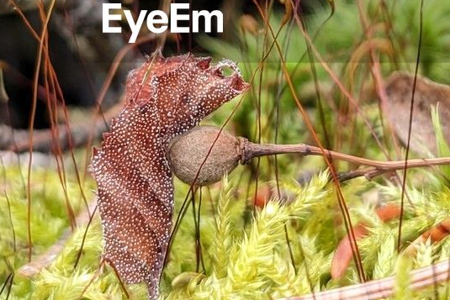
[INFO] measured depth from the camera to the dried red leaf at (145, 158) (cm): 6.2
